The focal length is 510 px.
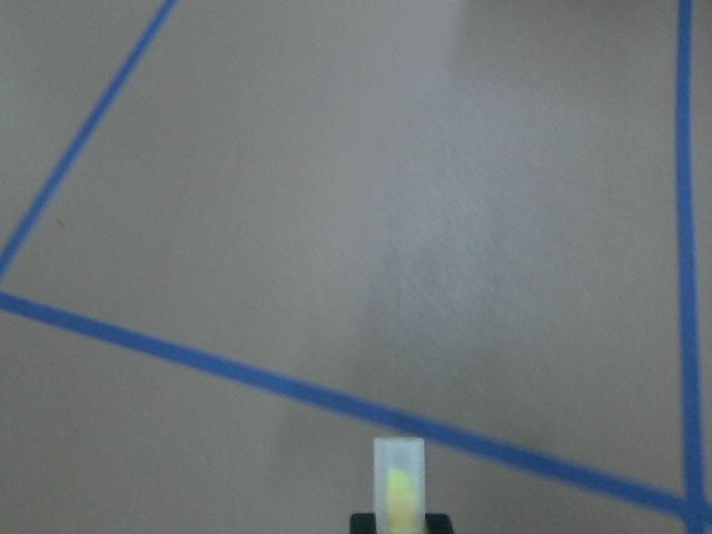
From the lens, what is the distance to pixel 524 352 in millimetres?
281

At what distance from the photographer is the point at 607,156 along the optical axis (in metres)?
0.339

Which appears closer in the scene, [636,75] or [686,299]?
[686,299]

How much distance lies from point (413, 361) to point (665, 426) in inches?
5.21

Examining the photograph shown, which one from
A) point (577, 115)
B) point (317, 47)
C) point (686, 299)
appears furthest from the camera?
point (317, 47)

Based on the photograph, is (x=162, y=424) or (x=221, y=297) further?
(x=221, y=297)

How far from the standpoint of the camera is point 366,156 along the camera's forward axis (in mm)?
343

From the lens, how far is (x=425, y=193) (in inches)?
12.97

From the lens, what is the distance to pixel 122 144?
1.153ft

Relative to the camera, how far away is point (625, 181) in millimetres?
329

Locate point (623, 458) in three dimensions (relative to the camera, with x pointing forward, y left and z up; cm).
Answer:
(25.6, -13.4, -9.7)

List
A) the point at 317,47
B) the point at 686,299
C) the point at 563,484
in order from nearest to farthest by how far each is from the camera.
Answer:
1. the point at 563,484
2. the point at 686,299
3. the point at 317,47

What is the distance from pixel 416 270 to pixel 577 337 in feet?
0.317

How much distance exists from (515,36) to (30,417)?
1.335 ft

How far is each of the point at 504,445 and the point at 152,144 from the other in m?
0.291

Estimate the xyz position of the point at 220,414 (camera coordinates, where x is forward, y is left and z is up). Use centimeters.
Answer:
(27.0, 7.1, -7.9)

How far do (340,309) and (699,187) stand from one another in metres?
0.242

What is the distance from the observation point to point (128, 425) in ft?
0.881

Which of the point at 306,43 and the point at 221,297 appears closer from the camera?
the point at 221,297

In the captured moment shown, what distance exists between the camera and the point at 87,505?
0.252 meters

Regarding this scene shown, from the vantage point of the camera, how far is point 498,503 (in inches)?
9.79

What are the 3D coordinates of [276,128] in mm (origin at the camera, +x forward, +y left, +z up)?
(355, 55, 95)

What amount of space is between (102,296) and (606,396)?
28.7 centimetres
